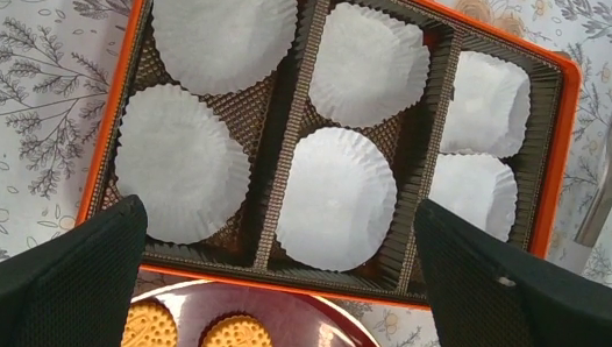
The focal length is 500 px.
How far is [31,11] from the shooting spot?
28.5 centimetres

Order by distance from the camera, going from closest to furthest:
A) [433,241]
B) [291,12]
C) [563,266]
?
[433,241]
[291,12]
[563,266]

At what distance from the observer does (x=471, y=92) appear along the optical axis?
402 mm

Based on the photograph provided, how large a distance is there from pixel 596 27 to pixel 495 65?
142 mm

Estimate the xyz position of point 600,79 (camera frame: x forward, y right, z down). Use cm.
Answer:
(47.0, 27.6, -8.8)

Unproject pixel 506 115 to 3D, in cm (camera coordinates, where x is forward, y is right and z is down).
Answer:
(40.5, 16.1, -4.7)

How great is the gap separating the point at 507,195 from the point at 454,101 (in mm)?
83

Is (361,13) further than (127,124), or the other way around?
(361,13)

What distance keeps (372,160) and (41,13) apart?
0.23 m

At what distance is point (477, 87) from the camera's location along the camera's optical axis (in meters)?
0.40

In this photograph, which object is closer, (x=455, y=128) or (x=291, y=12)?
(x=291, y=12)

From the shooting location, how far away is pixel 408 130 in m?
0.36

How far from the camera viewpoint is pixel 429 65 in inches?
14.14

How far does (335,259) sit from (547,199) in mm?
165

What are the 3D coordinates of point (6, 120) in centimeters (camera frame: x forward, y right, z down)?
(28.6, -17.7, -3.1)

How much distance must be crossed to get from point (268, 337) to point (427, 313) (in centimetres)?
14.0

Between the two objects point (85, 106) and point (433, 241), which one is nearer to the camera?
point (433, 241)

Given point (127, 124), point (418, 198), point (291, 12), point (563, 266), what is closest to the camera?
point (127, 124)

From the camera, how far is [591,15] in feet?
1.51

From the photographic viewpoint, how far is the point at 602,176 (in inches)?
18.61

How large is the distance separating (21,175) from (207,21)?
0.476 feet

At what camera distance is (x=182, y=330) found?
332 millimetres

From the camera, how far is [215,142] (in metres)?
0.31
